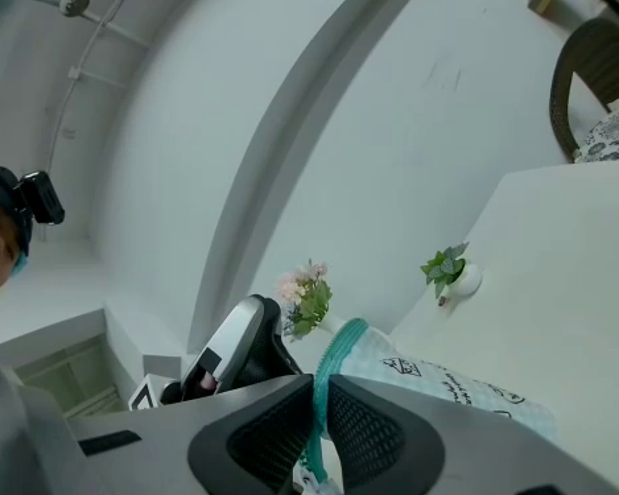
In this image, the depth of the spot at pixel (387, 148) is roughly 64.7 centimeters.
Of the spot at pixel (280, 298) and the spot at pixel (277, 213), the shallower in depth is the spot at pixel (280, 298).
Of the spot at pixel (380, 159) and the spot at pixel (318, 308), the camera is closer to the spot at pixel (318, 308).
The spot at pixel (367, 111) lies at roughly 66.2 centimeters from the camera.
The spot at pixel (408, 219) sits 63.3 centimeters from the camera.
